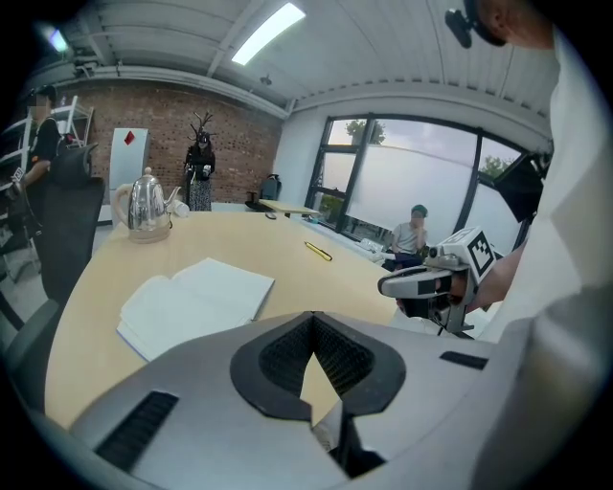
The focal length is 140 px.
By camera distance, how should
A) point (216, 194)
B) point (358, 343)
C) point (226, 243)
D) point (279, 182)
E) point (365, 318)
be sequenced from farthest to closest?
point (279, 182), point (216, 194), point (226, 243), point (365, 318), point (358, 343)

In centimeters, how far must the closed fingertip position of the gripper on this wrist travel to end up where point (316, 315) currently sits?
1.1

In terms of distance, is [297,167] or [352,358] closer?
[352,358]

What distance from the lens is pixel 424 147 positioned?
1469 millimetres

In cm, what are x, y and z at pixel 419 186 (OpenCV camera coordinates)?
(149.9, -78.9, 162.4)

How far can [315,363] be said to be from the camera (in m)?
0.20

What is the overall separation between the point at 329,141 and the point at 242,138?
1786mm

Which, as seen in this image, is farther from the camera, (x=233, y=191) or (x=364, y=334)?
(x=233, y=191)

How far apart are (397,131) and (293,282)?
2639 millimetres

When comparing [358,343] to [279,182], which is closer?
[358,343]

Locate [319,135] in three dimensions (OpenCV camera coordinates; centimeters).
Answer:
(20.4, -217.5, 249.9)

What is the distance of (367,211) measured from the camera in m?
2.19

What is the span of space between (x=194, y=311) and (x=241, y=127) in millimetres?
3533

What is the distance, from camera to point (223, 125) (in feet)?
6.95

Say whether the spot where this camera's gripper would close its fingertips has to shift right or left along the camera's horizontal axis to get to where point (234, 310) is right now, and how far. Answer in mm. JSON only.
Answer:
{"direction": "left", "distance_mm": 147}

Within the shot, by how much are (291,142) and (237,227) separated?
10.336ft

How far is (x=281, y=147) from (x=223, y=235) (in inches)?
134.16

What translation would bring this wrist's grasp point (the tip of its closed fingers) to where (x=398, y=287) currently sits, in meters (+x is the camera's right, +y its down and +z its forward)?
(0.112, 0.006, 0.062)

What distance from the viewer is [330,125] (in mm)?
2395

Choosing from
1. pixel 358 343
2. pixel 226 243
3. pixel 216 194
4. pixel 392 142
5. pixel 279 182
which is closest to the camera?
pixel 358 343

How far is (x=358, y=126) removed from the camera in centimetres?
209.2

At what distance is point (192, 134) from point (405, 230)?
12.515ft

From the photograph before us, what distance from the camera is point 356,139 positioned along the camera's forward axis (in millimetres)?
2158

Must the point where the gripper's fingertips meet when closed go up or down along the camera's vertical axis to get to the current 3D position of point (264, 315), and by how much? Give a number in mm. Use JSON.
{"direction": "down", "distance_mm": 86}

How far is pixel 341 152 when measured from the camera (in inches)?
94.38

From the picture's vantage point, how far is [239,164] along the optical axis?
2.66 metres

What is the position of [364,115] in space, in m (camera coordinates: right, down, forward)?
(0.963, -2.248, 1.940)
